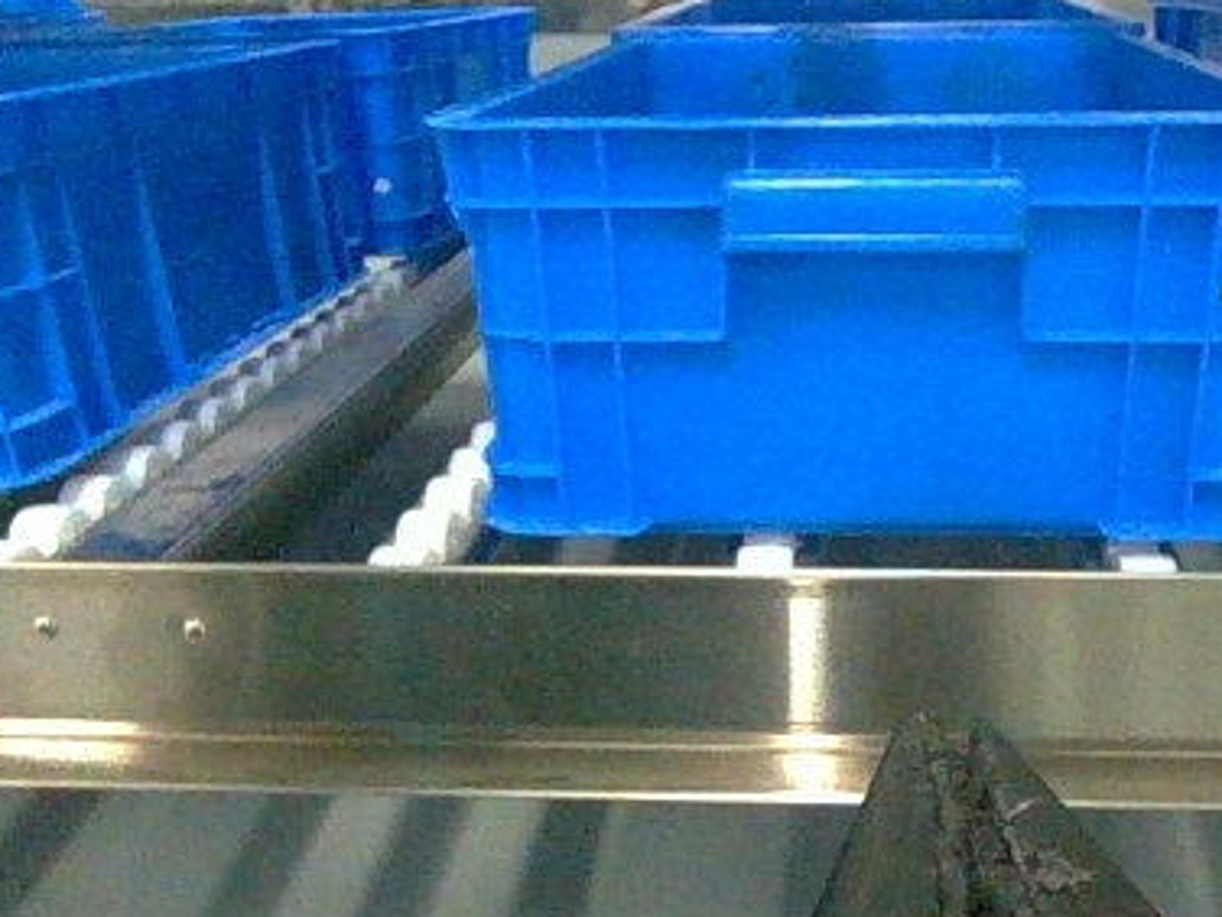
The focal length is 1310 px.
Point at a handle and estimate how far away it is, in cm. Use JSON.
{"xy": [778, 212], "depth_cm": 45.1}
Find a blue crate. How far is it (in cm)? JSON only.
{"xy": [801, 274], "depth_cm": 47.4}
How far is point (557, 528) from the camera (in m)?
0.522
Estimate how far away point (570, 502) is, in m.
0.519
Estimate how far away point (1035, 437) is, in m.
0.500
